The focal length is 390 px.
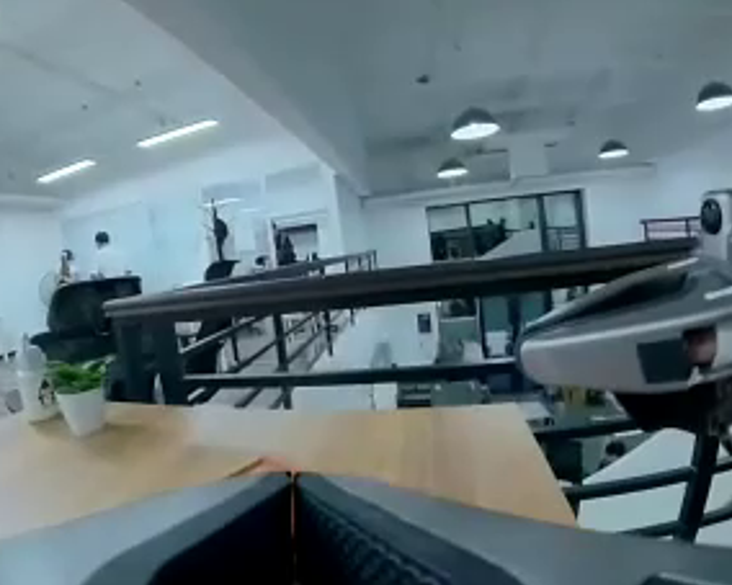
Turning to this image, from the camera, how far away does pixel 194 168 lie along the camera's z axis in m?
5.681

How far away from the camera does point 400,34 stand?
4189 mm

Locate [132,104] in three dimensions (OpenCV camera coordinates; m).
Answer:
(-3.198, -2.670, 4.473)

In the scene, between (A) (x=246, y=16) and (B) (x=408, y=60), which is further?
(B) (x=408, y=60)

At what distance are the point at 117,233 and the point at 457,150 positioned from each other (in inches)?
242.80

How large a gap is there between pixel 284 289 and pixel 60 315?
76.2cm

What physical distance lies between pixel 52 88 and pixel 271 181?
335.9cm

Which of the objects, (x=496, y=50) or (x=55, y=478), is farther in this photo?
(x=496, y=50)

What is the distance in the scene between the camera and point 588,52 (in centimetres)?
489.0

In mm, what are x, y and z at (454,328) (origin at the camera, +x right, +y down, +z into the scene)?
(1823, 738, 7950)

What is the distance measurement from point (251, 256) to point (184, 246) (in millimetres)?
1100

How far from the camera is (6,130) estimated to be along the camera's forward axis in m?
3.862

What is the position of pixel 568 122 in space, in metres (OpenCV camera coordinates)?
(3.980, -3.225, 6.881)

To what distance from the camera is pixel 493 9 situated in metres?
3.834

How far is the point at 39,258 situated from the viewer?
16.295 feet

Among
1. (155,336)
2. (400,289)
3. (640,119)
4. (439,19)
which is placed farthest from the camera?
(640,119)

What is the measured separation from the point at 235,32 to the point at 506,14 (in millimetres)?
3795

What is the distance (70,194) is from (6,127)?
63.32 inches

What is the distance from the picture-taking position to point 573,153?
7.094 meters

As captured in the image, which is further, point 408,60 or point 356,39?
point 408,60

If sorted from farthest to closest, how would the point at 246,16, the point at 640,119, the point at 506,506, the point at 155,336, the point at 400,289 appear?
the point at 640,119 > the point at 246,16 > the point at 155,336 > the point at 400,289 > the point at 506,506

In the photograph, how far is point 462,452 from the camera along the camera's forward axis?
582 mm

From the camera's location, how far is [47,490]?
46.6 centimetres
